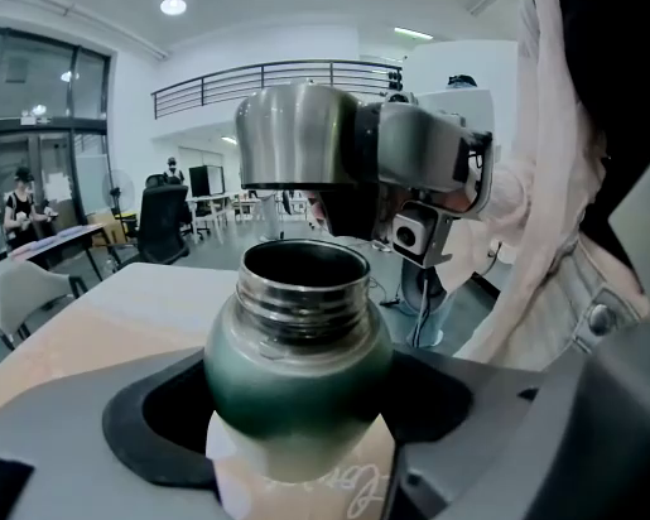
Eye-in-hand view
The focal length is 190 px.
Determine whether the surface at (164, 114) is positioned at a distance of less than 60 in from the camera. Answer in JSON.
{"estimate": false}
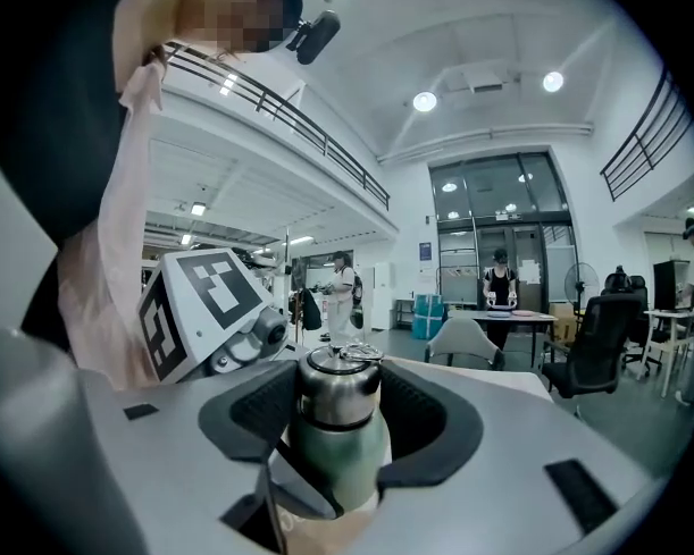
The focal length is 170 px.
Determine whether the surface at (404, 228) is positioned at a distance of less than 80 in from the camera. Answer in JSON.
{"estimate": false}
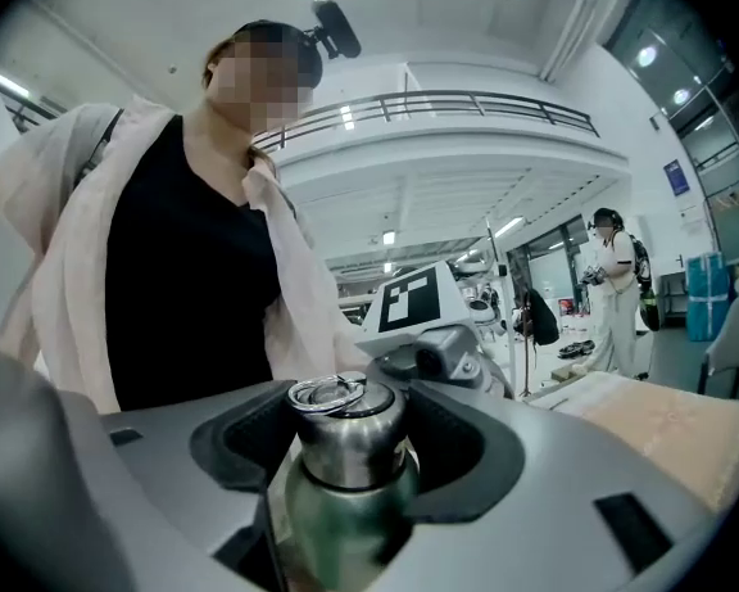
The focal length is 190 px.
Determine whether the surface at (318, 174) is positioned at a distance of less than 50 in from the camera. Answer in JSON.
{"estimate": false}
